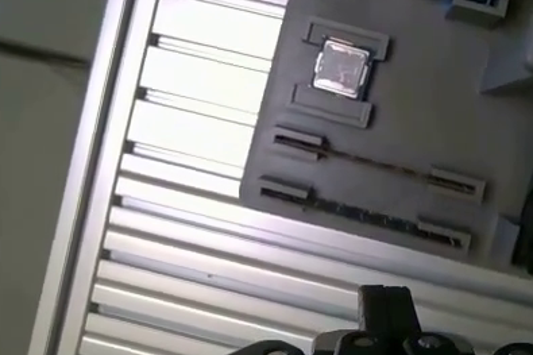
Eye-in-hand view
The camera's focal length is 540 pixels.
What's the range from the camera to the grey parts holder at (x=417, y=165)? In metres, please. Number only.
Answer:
0.366
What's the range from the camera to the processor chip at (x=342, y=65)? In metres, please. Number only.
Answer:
0.355
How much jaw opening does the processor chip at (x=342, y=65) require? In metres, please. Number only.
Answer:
0.036
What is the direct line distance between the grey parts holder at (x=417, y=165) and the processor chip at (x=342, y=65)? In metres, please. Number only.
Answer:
0.085
